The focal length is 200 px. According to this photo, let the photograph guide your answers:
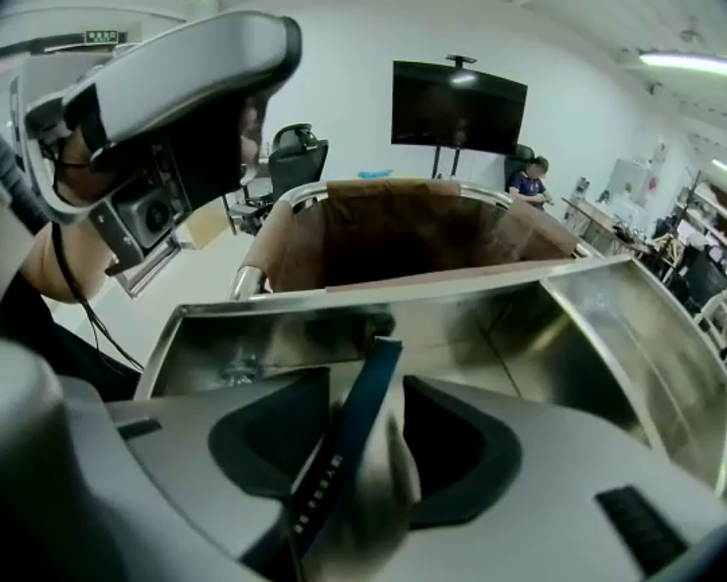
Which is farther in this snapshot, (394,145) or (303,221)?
(394,145)

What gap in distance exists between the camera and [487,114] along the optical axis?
124.8cm

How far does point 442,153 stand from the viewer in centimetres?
190.0

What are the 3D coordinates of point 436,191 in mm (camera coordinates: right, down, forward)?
(148, -200, 368)

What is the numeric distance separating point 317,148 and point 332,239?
3.649 ft

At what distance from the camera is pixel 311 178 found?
4.296 ft

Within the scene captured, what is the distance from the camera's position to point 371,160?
207.3 centimetres

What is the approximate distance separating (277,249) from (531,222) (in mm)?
396

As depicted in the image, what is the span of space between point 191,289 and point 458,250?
2.597 metres

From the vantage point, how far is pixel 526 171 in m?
1.652

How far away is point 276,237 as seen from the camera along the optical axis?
21.4 cm

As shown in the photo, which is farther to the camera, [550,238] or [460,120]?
[460,120]

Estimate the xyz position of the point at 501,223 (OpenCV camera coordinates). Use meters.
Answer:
(0.276, -0.129, 0.343)

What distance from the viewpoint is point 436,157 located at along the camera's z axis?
1881 millimetres

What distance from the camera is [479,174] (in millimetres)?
1955

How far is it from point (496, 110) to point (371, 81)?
1.266 meters

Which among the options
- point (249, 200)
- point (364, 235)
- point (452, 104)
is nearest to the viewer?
point (364, 235)
